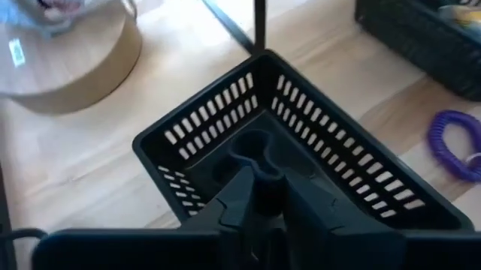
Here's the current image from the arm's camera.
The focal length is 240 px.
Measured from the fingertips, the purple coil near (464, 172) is 16.2cm away.
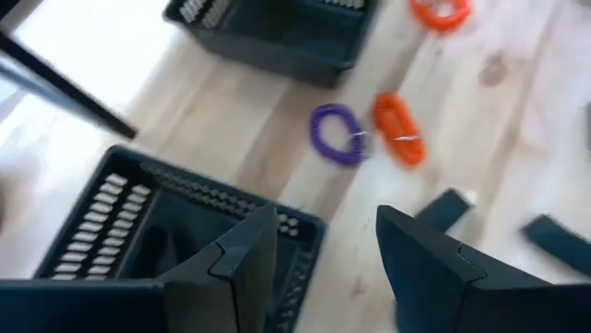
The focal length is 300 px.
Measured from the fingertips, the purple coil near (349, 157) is 13.0cm away.
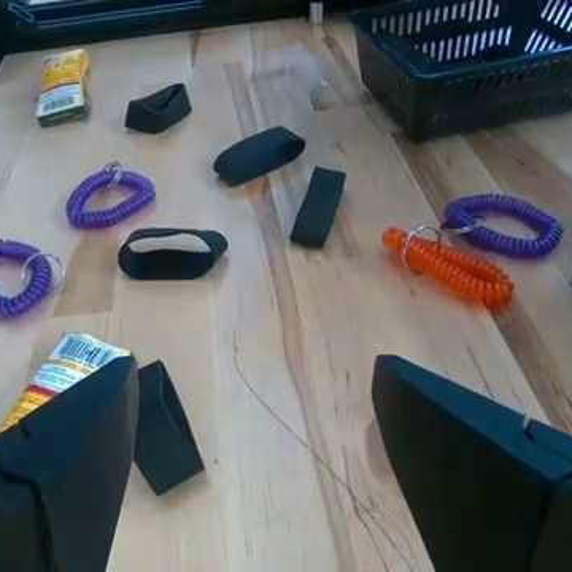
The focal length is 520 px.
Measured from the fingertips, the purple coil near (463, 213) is 21.5cm away.
